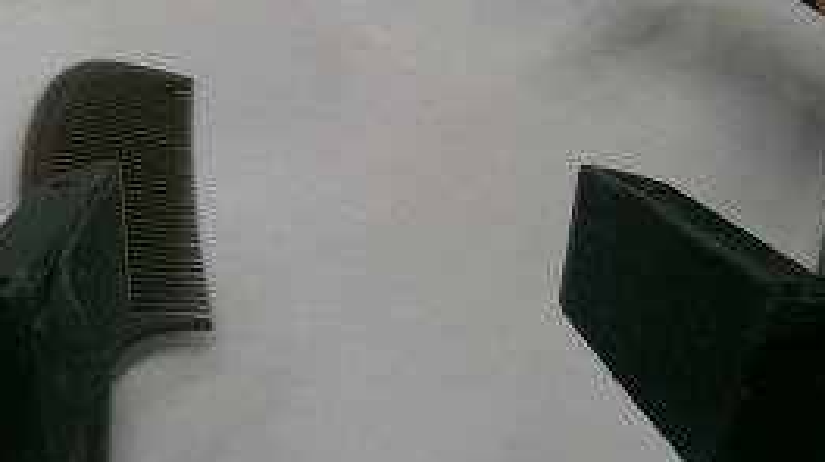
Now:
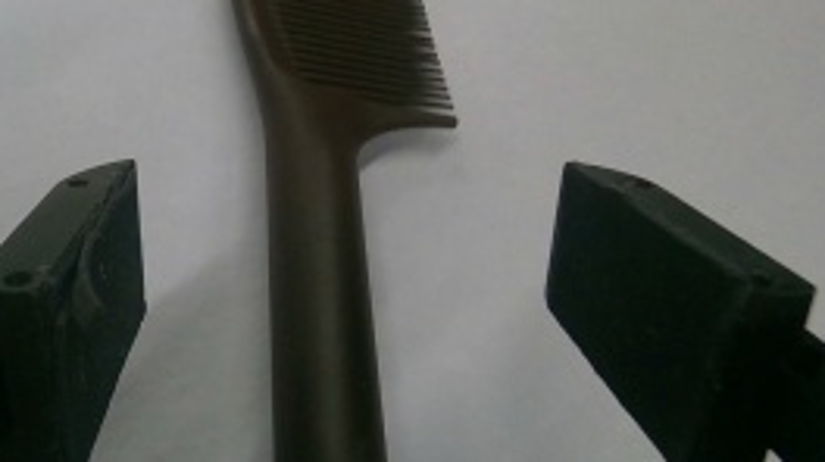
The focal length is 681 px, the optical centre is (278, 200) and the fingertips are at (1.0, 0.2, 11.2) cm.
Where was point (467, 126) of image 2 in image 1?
[227, 326]
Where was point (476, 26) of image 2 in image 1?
[244, 234]
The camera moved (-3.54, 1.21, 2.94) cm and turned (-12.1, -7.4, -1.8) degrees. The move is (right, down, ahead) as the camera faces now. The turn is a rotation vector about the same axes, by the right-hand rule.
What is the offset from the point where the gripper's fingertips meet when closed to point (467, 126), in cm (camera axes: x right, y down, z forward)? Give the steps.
In image 1: (227, 326)
Lens distortion: small
Without the rotation = (227, 326) rotated by (12.1, 7.4, 1.8) degrees = (314, 180)
Shift in x = 314 - 467 = -153 px
Pixels from centre = 314 - 278 = 36 px
Depth = (focal length × move right - pixels from centre × move ahead) / shift = (681 × (-3.54) - 36 × 2.94) / (-153) = (-2410.74 - 105.84) / (-153) = -2516.58 / (-153) = 16.4 cm
Right of the camera = (x - centre x) × depth / focal length = (467 - 278) × 16.4 / 681 = 4.6 cm
Down from the camera = (y - centre y) × depth / focal length = (126 - 200) × 16.4 / 681 = -1.8 cm
From the fingertips = (right, down, depth) - fingertips = (4.6, -1.8, 16.4) - (1.0, 0.2, 11.2) = (3.6, -2.0, 5.2) cm
If I closed now, would that point be between the fingertips? no
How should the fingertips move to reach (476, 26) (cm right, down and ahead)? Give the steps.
In image 1: (244, 234)
Lens distortion: small
Without the rotation = (244, 234) rotated by (12.1, 7.4, 1.8) degrees = (334, 89)
Shift in x = 334 - 476 = -142 px
Pixels from centre = 334 - 278 = 56 px
Depth = (focal length × move right - pixels from centre × move ahead) / shift = (681 × (-3.54) - 56 × 2.94) / (-142) = (-2410.74 - 164.64) / (-142) = -2575.38 / (-142) = 18.1 cm
Right of the camera = (x - centre x) × depth / focal length = (476 - 278) × 18.1 / 681 = 5.3 cm
Down from the camera = (y - centre y) × depth / focal length = (26 - 200) × 18.1 / 681 = -4.6 cm
From the fingertips = (right, down, depth) - fingertips = (5.3, -4.6, 18.1) - (1.0, 0.2, 11.2) = (4.3, -4.8, 6.9) cm
If I closed now, would that point be between the fingertips? no
